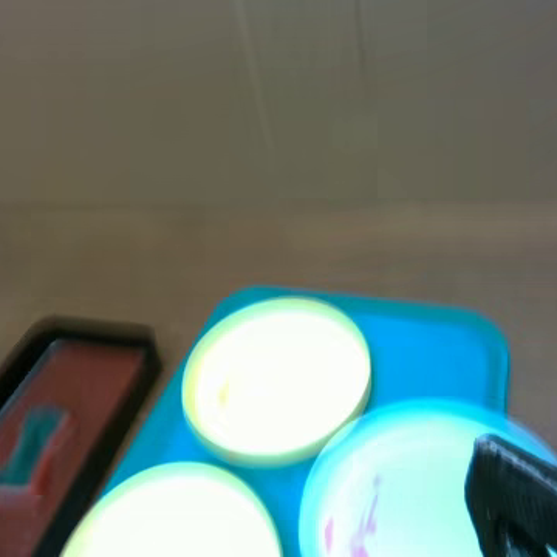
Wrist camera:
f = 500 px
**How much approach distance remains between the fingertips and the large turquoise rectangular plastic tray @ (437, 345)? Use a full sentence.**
Ignoring sideways offset, the large turquoise rectangular plastic tray @ (437, 345) is ahead of the fingertips along the tool axis by 0.333 metres.

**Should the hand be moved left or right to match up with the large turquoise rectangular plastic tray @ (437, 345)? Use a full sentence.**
Compared with the jaws, the large turquoise rectangular plastic tray @ (437, 345) is off to the right.

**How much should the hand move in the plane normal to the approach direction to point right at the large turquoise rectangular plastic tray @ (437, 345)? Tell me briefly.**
The gripper should go 0.198 metres right and 0.184 metres down.

